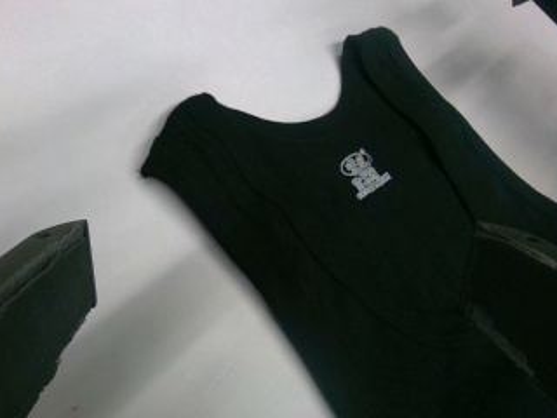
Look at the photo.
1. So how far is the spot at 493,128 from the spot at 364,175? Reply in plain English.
It's about 144 mm.
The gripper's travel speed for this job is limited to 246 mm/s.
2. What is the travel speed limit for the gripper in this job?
The travel speed limit is 246 mm/s.
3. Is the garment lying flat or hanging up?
It is lying flat on the surface.
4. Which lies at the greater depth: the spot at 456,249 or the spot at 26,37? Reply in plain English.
It would be the spot at 456,249.
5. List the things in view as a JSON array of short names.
["dark sleeveless top", "pale printed logo", "white surface", "dark gripper fingers"]
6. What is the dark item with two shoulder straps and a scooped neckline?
A sleeveless top
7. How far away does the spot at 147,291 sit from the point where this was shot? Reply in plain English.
It's roughly 137 mm from the lens.
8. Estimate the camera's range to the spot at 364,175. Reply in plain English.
Roughly 210 mm from the viewpoint.
